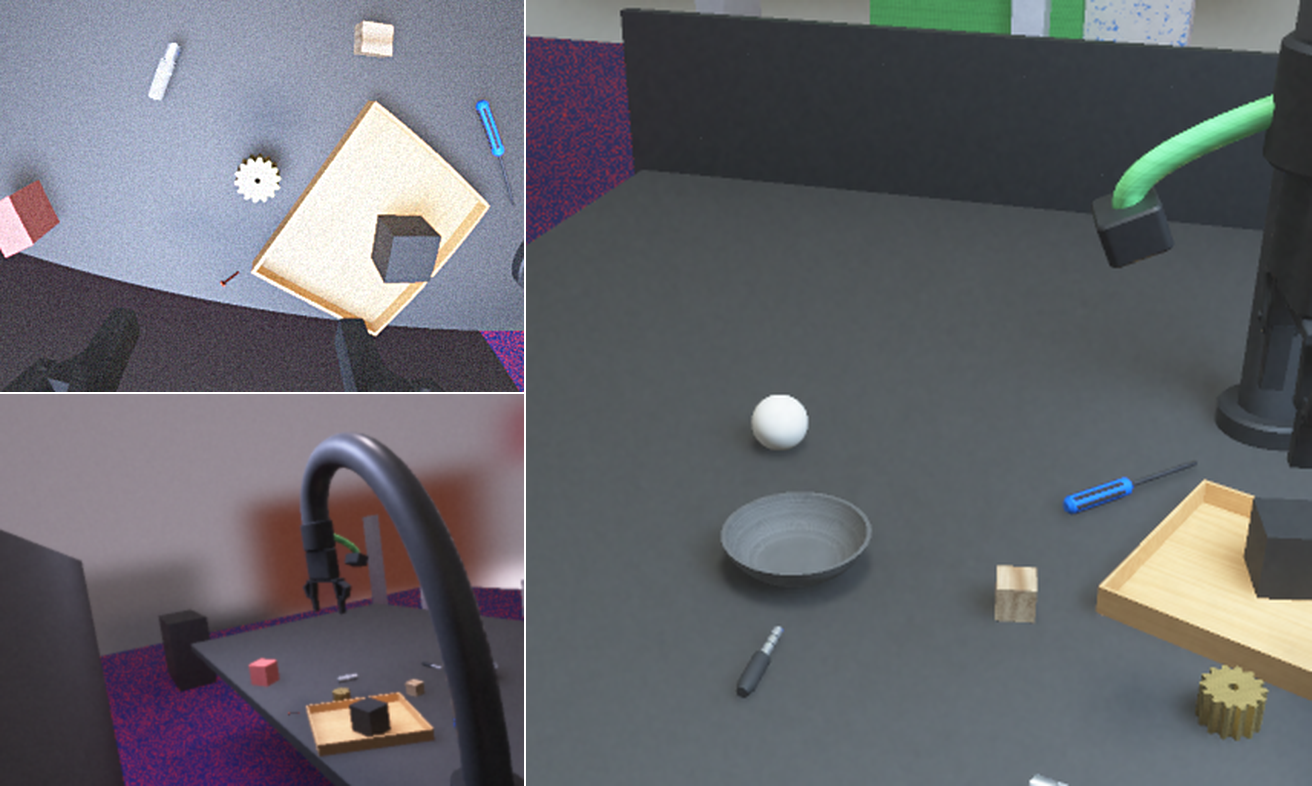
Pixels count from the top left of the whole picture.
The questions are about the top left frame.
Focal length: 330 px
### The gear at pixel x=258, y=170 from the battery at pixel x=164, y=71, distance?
It's about 11.7 cm.

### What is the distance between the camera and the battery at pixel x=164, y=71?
Somewhere near 25.3 cm.

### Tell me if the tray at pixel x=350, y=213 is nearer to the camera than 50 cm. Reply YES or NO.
YES

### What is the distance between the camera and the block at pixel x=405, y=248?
It's roughly 26.2 cm from the lens.

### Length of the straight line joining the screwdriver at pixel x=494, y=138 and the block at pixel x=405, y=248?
I'd say 14.9 cm.

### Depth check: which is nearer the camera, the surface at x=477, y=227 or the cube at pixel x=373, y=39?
The cube at pixel x=373, y=39, it seems.

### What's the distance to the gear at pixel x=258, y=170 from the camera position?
Close to 27.1 cm.

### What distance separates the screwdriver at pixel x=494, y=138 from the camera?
Approximately 26.4 cm.

